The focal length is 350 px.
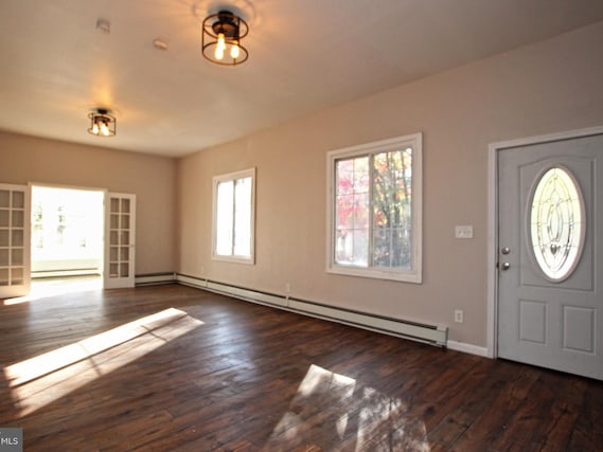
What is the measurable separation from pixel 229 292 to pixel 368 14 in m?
5.20

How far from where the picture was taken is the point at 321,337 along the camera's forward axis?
4.14 metres

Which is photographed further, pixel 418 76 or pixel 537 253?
pixel 418 76

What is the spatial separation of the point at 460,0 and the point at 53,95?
4798 mm

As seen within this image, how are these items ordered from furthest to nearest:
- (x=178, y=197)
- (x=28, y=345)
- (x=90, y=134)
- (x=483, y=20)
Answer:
(x=178, y=197) → (x=90, y=134) → (x=28, y=345) → (x=483, y=20)

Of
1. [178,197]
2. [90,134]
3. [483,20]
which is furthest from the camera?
[178,197]

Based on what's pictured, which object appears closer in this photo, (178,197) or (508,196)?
(508,196)

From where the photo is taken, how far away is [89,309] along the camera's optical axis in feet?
17.7

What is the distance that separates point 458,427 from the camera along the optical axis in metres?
2.26

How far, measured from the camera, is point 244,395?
8.58 feet

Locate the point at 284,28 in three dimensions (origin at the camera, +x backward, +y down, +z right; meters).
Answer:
(-3.03, -1.72, -0.15)

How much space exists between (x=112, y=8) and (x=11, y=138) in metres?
5.16

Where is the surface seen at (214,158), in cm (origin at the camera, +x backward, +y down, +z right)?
(-723, -142, -182)

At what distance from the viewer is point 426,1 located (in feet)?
8.92

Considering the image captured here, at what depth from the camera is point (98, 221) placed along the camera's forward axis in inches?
418

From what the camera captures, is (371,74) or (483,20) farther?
(371,74)

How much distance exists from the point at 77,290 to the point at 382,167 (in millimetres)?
6598

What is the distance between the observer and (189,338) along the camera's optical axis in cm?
399

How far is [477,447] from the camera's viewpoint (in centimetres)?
205

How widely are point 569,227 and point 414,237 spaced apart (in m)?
1.39

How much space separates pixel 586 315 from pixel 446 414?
65.6 inches

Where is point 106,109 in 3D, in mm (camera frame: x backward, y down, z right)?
(-4986, -1700, -2848)

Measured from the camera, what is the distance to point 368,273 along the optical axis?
447 cm
